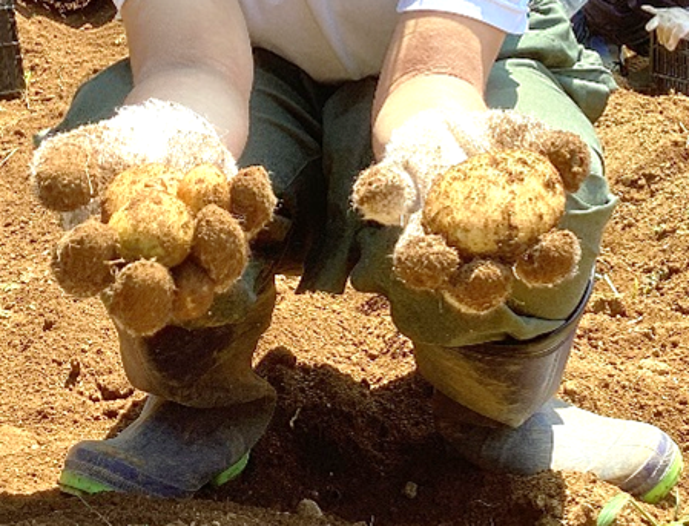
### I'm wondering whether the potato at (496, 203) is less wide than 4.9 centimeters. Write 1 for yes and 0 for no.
0

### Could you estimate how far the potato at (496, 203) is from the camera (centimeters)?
117.8 centimeters

